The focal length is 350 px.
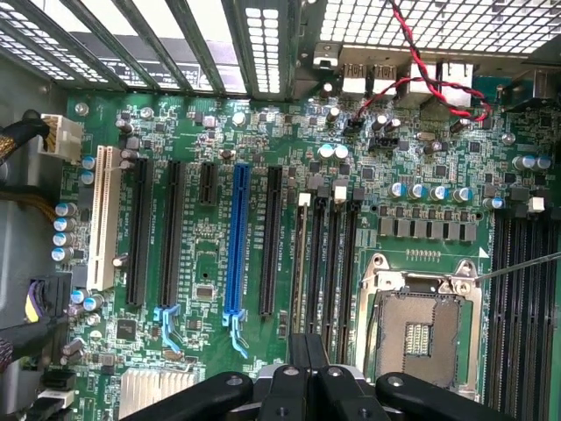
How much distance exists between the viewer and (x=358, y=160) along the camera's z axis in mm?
218

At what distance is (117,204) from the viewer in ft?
0.70

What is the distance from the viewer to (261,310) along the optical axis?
0.677 ft

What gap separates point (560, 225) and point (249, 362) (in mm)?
212

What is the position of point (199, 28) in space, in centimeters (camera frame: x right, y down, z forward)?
(-3.3, -7.7, 14.2)

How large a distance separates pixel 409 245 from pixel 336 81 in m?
0.11

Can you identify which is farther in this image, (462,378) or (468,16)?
(462,378)

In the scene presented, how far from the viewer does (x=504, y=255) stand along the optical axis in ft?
0.69

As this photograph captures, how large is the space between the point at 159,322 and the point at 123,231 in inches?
2.41

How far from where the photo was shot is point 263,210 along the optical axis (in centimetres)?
21.8

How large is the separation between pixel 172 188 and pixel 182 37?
89 mm

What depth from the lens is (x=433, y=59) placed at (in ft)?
0.62

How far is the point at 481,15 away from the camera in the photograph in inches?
5.90

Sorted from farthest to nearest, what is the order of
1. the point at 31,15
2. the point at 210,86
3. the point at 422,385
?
the point at 210,86
the point at 31,15
the point at 422,385

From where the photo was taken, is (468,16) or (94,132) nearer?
(468,16)

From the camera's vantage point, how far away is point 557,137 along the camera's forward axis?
0.715 feet

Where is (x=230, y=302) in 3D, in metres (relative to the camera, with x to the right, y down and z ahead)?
(-0.029, 0.052, 0.207)

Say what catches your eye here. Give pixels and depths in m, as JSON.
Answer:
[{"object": "ram", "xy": [301, 262], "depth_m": 0.215}, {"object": "CPU socket", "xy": [421, 333], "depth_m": 0.215}]
